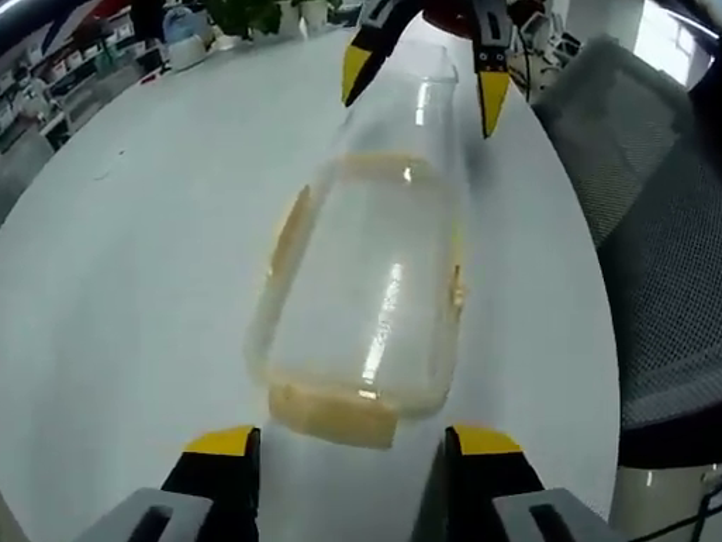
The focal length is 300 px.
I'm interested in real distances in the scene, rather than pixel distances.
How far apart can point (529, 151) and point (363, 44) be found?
20.1cm

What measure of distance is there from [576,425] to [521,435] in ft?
0.128

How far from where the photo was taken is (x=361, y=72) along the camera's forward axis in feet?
0.622

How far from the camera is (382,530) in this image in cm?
10.1

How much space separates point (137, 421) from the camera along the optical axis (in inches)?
5.10

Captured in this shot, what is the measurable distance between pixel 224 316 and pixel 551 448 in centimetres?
20.6

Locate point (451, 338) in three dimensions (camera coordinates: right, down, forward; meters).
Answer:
(0.050, 0.037, 0.156)

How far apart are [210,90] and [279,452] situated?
566 mm

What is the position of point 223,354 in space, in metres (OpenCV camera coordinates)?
(-0.081, 0.047, 0.156)

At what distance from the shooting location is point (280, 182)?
237mm

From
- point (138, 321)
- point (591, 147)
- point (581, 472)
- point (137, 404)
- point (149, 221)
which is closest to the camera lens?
point (581, 472)

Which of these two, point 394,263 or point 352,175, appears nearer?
point 394,263

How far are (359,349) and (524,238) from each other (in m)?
0.143

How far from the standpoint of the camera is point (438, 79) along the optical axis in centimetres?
37.4

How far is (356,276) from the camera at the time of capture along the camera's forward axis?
0.593 feet

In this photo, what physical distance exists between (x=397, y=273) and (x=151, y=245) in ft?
0.673

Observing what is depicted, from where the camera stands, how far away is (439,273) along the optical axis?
17.9 cm

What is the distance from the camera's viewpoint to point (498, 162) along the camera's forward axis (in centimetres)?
24.7

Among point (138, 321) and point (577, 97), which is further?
point (577, 97)

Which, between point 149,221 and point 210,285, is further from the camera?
point 149,221

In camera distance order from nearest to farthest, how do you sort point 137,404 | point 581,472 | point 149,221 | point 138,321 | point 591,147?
point 581,472 → point 137,404 → point 138,321 → point 149,221 → point 591,147

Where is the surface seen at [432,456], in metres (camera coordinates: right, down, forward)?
(0.035, 0.090, 0.122)

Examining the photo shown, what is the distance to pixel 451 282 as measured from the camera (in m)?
0.176
